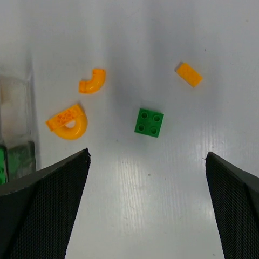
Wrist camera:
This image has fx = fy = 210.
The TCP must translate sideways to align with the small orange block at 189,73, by 4.9 centimeters to the right.
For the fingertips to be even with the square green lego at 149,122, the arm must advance 9.7 centimeters.
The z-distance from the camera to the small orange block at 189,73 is 27.7 centimeters.
